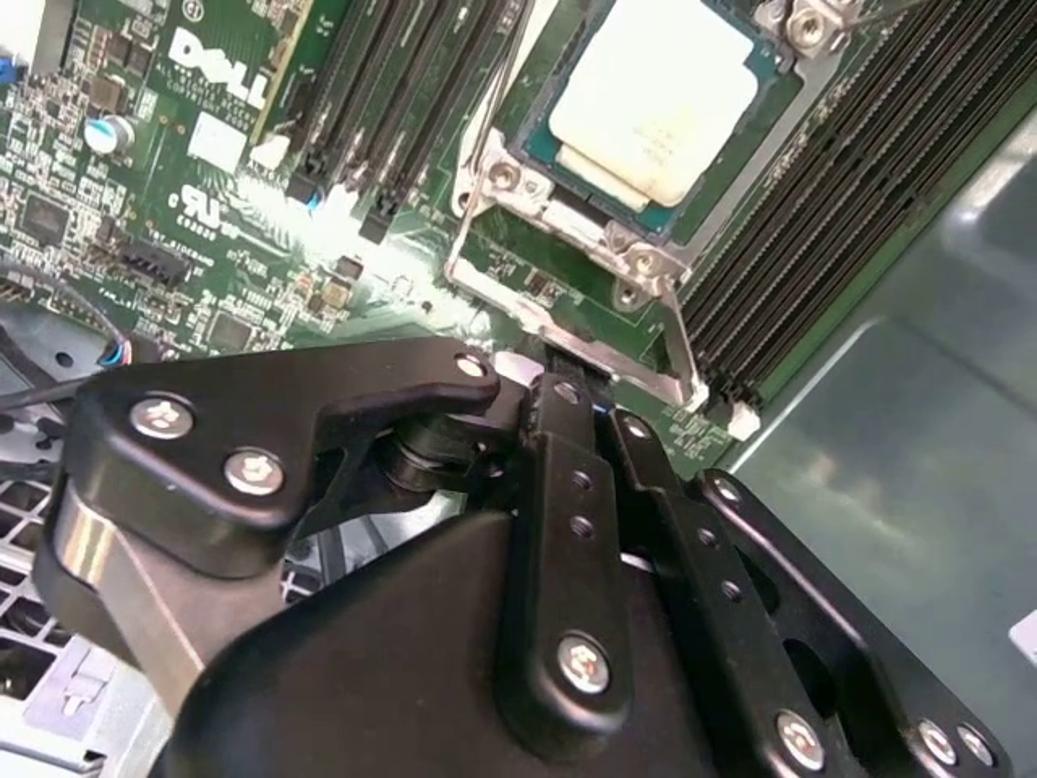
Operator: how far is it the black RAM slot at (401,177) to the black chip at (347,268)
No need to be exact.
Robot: 3 cm
